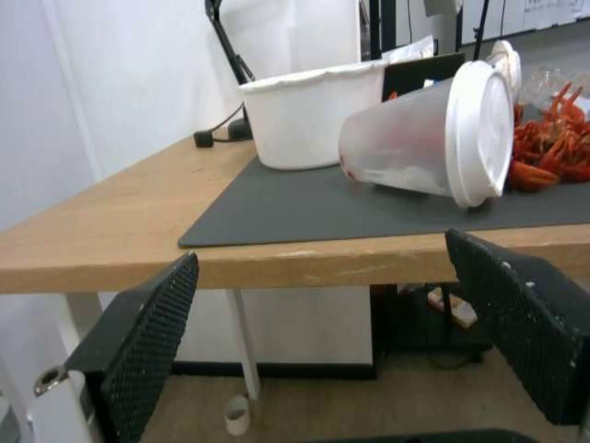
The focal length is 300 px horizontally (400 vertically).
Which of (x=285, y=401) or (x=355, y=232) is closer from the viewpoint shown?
(x=355, y=232)

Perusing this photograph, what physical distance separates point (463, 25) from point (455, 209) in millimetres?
2533

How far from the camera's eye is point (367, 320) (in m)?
1.043

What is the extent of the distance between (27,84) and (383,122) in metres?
0.991

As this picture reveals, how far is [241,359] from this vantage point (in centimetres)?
109.1

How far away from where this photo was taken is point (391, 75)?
2.184 ft

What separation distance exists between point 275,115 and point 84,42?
839mm

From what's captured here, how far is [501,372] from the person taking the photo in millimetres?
1054

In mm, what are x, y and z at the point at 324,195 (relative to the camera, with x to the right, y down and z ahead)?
(33, -24, 332)

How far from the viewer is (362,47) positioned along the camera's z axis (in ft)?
2.493

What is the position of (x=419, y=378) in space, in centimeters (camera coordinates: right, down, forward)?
(45.4, 42.0, 108.1)

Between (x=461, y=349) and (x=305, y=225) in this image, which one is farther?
(x=461, y=349)

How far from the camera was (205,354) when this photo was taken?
121.9 cm

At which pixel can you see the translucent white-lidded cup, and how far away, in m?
(430, 133), 0.234 m

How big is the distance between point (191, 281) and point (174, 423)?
1.208m

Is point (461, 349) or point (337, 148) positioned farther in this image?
point (461, 349)

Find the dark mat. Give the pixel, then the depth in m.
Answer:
(295,210), 0.311 m

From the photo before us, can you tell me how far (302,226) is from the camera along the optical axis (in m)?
0.281

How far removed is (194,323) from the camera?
3.890 ft
